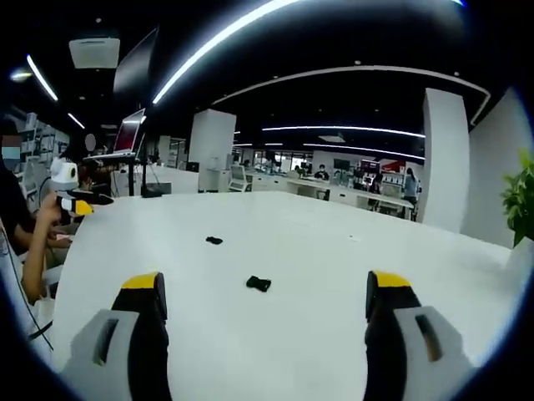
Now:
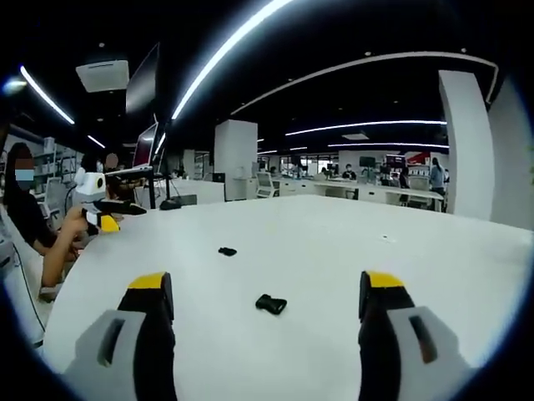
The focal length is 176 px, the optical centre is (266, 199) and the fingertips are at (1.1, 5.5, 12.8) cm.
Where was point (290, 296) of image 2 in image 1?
[272, 280]
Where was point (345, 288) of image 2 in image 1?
[324, 282]
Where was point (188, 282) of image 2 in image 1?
[177, 269]
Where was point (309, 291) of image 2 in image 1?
[288, 277]
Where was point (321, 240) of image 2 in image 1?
[296, 235]
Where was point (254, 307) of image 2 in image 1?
[243, 288]
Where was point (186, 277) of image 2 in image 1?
[175, 264]
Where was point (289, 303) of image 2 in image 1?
[272, 286]
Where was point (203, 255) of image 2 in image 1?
[190, 243]
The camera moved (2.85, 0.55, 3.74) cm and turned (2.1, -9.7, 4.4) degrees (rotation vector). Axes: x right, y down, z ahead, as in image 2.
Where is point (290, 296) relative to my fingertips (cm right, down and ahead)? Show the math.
Same point in image 1: (272, 280)
Lens distortion: significant, but it mostly cancels in the depth
Without the rotation = (272, 280) rotated by (-2.1, 9.7, -4.4) degrees = (309, 288)
Disparity in x = 309 - 290 = 19 px
Pixels from centre = 309 - 266 = 43 px
Depth = (focal length * move right - pixels from centre * move ahead) / disparity = (176 * 2.85 - 43 * 3.74) / 19 = (501.6 - 160.82) / 19 = 340.78 / 19 = 17.9 cm
Right of the camera: about 2.8 cm
Down from the camera: about 11.1 cm
From the fingertips = (right, down, depth) - fingertips = (2.8, 11.1, 17.9) - (1.1, 5.5, 12.8) = (1.7, 5.6, 5.1) cm
Is that point where the fingertips would close? no
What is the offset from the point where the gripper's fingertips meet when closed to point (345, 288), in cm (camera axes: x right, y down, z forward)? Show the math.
Same point in image 1: (324, 282)
Lens distortion: too large to triangulate
Depth by eye: about 18.6 cm
Right of the camera: about 9.9 cm
Down from the camera: about 11.2 cm
From the fingertips = (right, down, depth) - fingertips = (9.9, 11.2, 18.6) - (1.1, 5.5, 12.8) = (8.8, 5.7, 5.8) cm
Is that point where the fingertips would close? no
